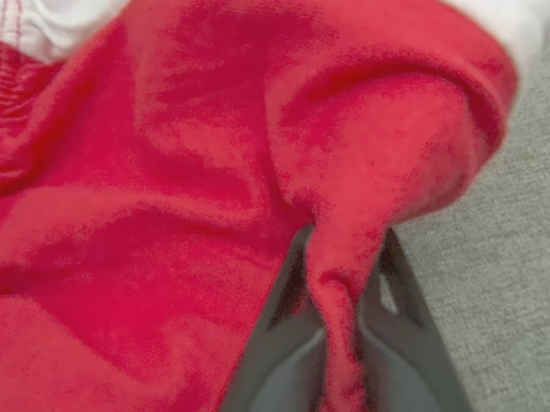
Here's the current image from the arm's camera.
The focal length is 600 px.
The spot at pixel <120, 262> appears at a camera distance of 131 mm.
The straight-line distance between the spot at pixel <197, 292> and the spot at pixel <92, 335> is 24 mm.
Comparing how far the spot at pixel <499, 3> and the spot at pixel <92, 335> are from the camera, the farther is the spot at pixel <92, 335>.
